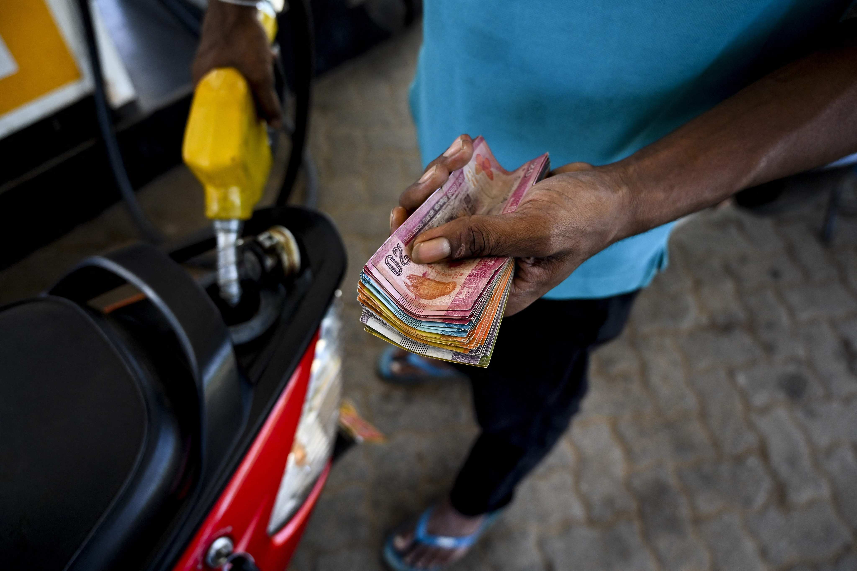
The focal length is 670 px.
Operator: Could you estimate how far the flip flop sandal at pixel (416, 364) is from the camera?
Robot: About 97.4 centimetres
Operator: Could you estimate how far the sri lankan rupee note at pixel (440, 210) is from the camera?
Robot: About 43.5 centimetres
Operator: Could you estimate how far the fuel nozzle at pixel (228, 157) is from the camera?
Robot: About 56.1 centimetres
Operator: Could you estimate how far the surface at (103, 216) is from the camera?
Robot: About 111.9 centimetres
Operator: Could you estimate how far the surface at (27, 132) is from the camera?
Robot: About 95.9 centimetres
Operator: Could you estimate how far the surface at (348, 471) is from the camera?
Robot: About 90.8 centimetres
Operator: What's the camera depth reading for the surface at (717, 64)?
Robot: About 45.1 centimetres
